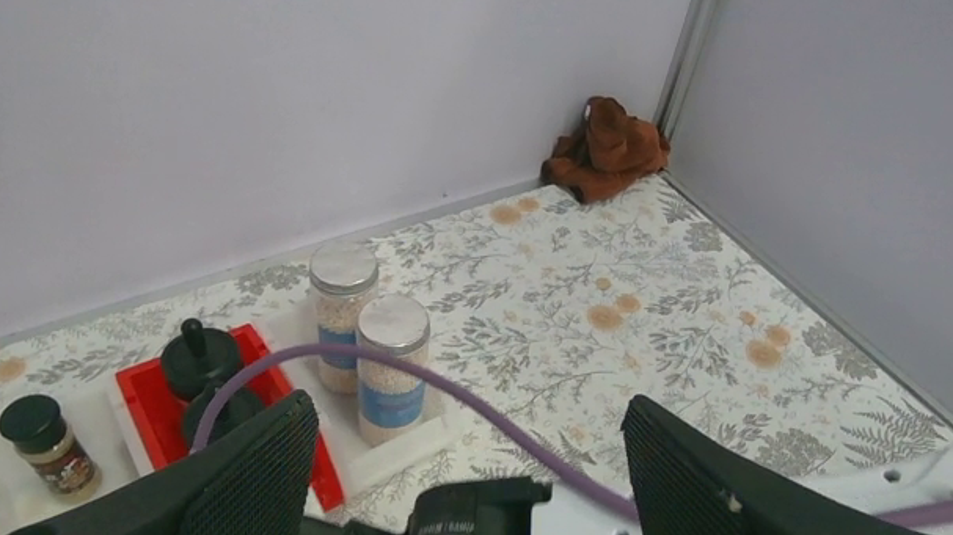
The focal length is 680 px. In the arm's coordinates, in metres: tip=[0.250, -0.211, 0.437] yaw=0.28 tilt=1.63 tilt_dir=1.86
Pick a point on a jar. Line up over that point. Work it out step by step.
Jar: pixel (343, 265)
Going straight down, the gripper lands: below the image
Gap right in the image ≈ -0.089 m
Gap up in the image ≈ 0.334 m
Image right, in the arm's axes = (cos(yaw), sin(yaw)) = (cos(0.28), sin(0.28)) = (0.961, 0.276)
Image up, in the arm's axes = (-sin(yaw), cos(yaw)) = (-0.276, 0.961)
Move = gap right × image right + gap up × image up = -0.089 × (0.961, 0.276) + 0.334 × (-0.276, 0.961) = (-0.178, 0.296) m
Goal = tip + move = (0.250, -0.211) + (-0.178, 0.296) = (0.072, 0.085) m
Length of the move = √((-0.178)² + 0.296²) = 0.345 m
Lined up to begin with (within 0.02 m)? 0.345 ≥ 0.02, so no
